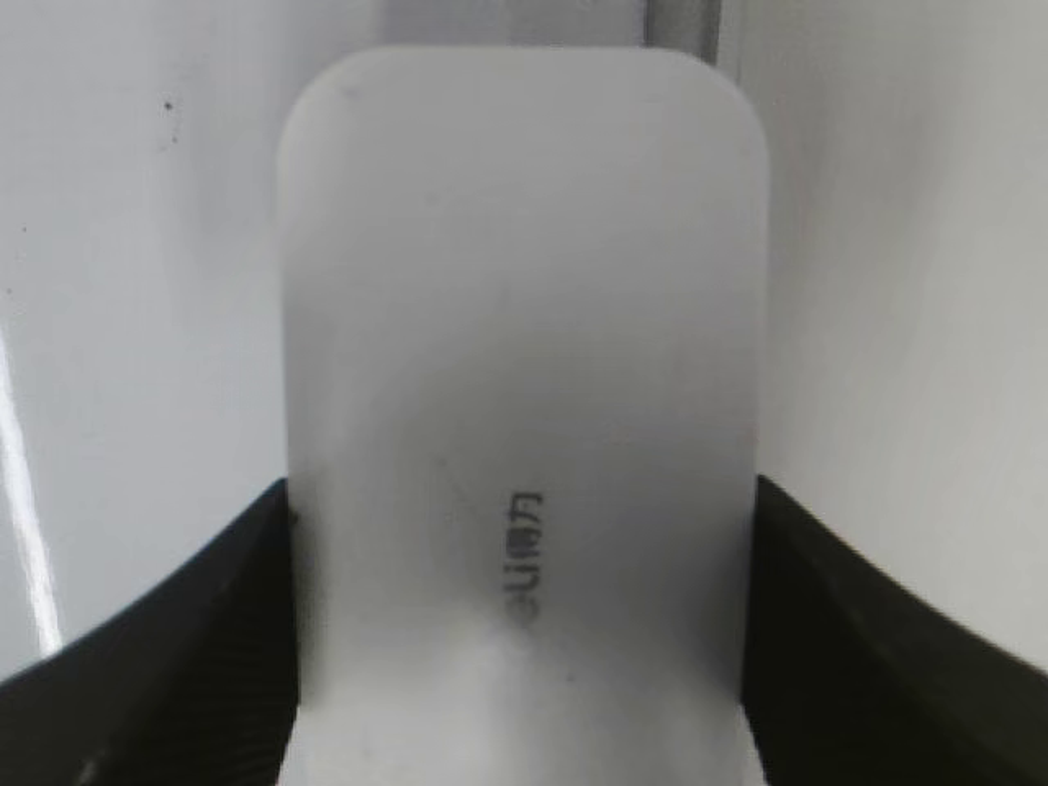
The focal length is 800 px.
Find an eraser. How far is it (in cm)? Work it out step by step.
Pixel: (521, 375)
Edges: (289, 415), (754, 415)
Apparent size = 754 - 289 = 465 px
Real size: about 6.2 cm
Distance from the camera = focal length * real size / apparent size = 800 * 6.2 / 465 = 10.7 cm
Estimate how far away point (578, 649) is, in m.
0.110
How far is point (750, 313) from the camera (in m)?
0.105
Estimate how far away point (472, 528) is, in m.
0.107
